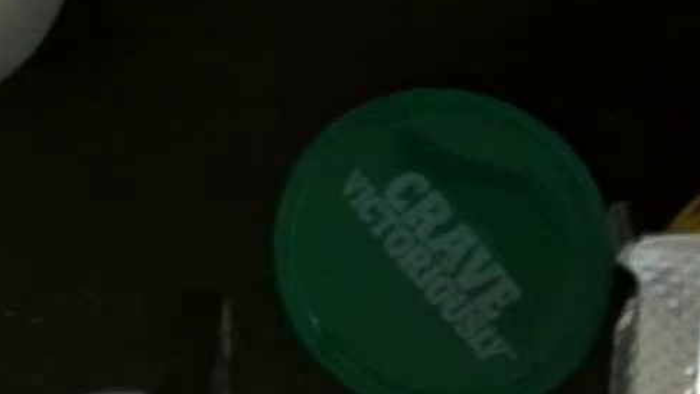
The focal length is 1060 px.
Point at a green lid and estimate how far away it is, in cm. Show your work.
Location: (442, 256)
Edges: (273, 236), (610, 275)
Size in pixels = √((610 - 273)² + (275 - 236)²) = 339 px
Real size ≈ 8.7 cm
Depth = focal length · real size / size in pixels = 1060 · 8.7 / 339 = 27.2 cm
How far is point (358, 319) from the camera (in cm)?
28.1
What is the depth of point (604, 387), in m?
0.273
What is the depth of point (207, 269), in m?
0.300
